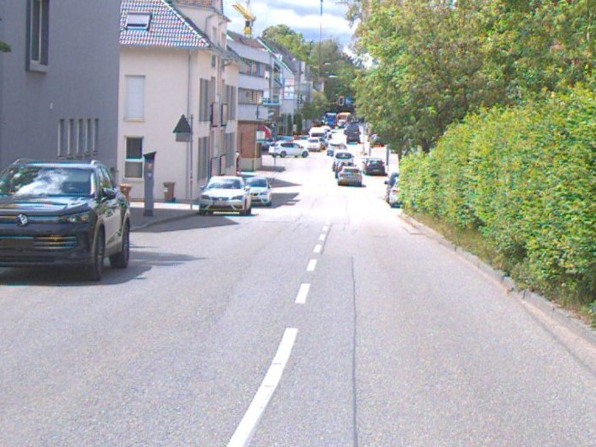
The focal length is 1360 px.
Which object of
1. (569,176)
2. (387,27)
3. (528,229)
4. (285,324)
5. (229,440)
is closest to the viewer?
(229,440)

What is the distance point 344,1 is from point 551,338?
41.9m

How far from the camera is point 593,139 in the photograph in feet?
46.5

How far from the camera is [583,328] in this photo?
45.6 feet

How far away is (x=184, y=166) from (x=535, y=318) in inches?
2159

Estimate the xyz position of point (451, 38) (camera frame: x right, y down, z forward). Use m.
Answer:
(4.63, -5.32, 40.53)

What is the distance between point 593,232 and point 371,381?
446 centimetres

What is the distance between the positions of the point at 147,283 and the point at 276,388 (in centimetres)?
881

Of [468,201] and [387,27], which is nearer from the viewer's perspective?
[468,201]

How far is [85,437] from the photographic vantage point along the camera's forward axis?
26.1 feet

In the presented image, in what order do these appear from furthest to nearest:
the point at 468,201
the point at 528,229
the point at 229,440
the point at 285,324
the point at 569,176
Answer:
the point at 468,201, the point at 528,229, the point at 569,176, the point at 285,324, the point at 229,440

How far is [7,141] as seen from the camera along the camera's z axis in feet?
127

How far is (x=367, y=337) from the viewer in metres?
12.8

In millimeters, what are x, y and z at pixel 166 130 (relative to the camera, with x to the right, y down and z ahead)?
(-6535, -4454, 68986)

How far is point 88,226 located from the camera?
18.8 meters

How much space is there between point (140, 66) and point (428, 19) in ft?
96.3

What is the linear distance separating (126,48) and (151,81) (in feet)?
6.53

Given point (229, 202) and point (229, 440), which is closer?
point (229, 440)

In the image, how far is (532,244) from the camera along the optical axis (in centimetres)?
1824

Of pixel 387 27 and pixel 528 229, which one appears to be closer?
pixel 528 229

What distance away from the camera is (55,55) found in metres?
44.6

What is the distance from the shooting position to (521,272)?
18.9 m

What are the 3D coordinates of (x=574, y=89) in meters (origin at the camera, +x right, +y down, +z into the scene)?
(3.22, -1.48, 15.53)
